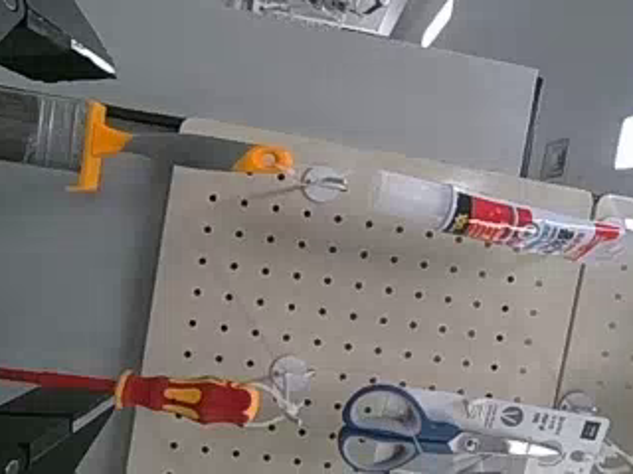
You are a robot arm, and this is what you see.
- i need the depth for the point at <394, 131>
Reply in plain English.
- I'd say 42.6 cm.
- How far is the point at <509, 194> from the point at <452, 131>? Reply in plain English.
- Looks like 8.5 cm.
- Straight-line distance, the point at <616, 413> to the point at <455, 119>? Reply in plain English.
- They're about 33.6 cm apart.
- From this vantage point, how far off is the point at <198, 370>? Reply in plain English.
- About 39.5 cm from the camera.
